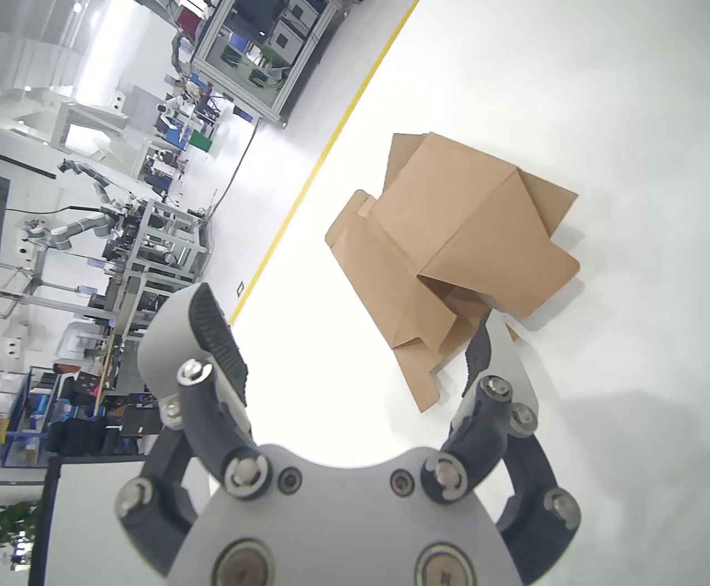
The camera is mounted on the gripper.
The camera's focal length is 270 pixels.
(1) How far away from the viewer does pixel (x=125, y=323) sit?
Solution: 3.23 metres
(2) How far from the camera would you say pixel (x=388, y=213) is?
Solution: 0.20 metres
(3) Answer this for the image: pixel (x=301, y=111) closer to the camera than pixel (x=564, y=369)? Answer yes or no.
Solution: No
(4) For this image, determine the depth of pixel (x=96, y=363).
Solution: 3.10 metres
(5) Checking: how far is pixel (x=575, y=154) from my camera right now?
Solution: 0.16 metres
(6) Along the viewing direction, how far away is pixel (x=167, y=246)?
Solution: 3.67 metres
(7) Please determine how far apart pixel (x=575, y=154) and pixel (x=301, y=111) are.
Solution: 2.77 metres
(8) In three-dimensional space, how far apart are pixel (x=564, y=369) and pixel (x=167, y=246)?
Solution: 4.47 metres
